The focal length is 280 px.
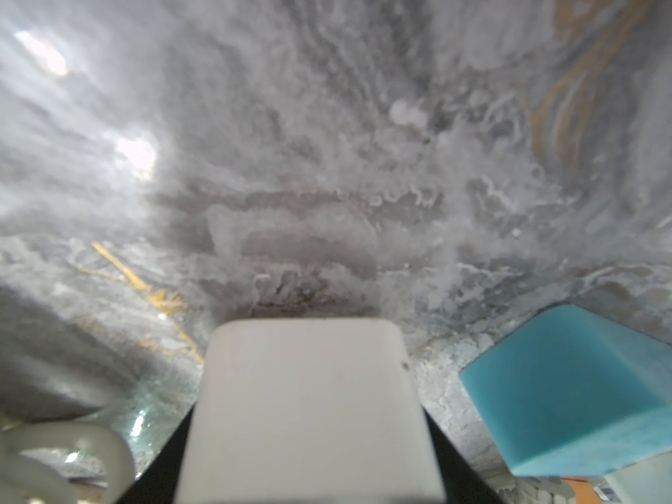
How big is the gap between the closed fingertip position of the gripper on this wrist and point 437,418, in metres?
0.09

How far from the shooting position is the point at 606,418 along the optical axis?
88 millimetres

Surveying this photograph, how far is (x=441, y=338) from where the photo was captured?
10.3 cm

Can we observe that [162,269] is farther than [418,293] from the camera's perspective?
No

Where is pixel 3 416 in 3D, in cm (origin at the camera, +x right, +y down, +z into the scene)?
(-10.7, 5.0, 8.2)

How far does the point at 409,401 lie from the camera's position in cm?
6.8

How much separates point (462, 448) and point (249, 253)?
0.20m

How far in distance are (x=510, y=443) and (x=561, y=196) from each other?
0.08m

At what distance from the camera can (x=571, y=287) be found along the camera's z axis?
98 mm

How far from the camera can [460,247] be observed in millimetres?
76

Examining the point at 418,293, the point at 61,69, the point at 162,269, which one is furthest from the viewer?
the point at 418,293

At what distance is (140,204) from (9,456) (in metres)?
0.10

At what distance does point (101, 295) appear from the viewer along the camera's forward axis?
2.41 inches

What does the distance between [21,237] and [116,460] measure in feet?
0.23

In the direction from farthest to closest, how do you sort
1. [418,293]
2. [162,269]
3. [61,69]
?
[418,293]
[162,269]
[61,69]

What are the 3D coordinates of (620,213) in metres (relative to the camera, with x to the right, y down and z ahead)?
(0.072, -0.009, 0.080)

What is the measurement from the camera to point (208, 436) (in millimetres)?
55

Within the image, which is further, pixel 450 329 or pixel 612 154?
pixel 450 329

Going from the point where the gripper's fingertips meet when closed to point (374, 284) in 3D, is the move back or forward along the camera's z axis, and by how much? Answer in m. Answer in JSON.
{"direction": "back", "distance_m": 0.019}

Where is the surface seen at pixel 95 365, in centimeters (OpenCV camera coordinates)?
(-6.9, 3.0, 7.6)

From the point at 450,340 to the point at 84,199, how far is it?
11.1cm

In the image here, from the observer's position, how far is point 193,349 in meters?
0.08

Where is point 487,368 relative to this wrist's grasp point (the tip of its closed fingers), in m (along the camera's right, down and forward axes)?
(0.065, -0.006, 0.016)

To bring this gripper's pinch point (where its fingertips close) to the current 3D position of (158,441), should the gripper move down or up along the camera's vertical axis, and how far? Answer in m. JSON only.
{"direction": "down", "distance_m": 0.027}

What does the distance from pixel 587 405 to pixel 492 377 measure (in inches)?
1.00

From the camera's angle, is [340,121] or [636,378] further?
[636,378]

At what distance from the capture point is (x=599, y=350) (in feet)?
0.31
